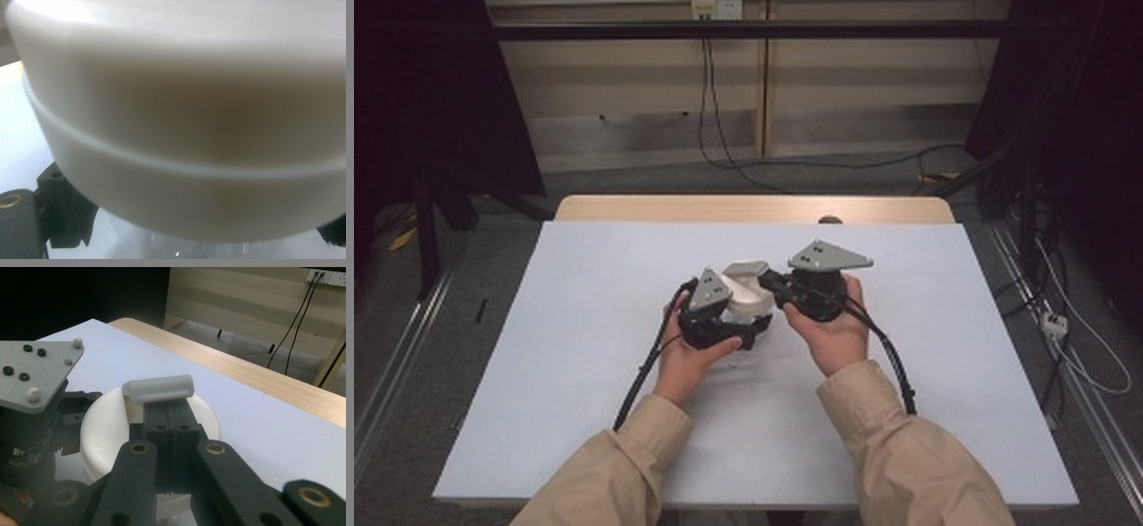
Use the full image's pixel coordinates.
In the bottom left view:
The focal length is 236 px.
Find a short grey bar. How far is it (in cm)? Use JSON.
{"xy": [158, 389], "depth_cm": 9.7}
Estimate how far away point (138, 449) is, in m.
0.071
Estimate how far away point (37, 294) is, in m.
0.712
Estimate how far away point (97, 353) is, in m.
0.417
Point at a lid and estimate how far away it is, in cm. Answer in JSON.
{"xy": [102, 424], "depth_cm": 13.0}
